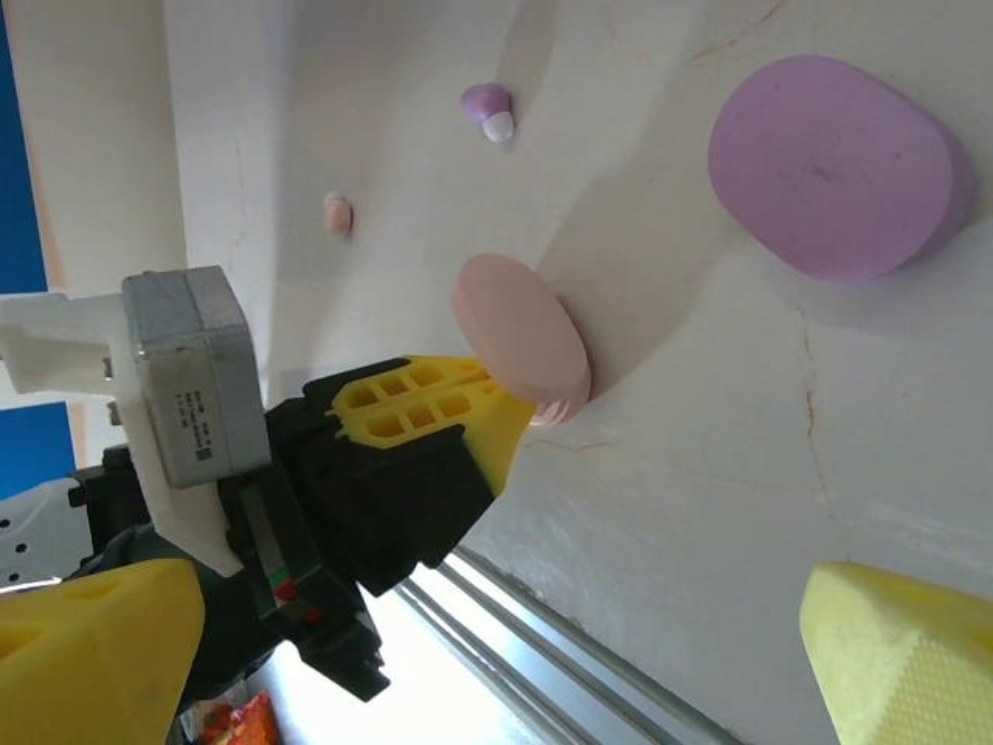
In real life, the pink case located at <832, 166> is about 2in long.
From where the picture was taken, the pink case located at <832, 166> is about 5in away.
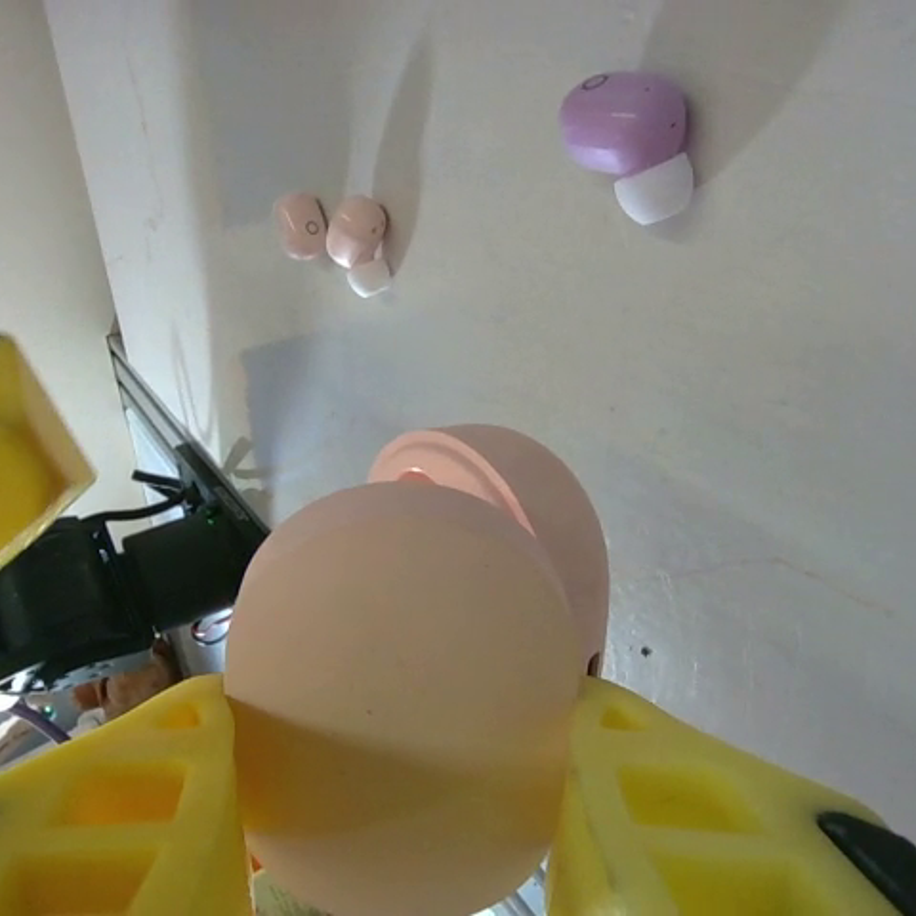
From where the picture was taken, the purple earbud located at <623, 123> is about 5in away.
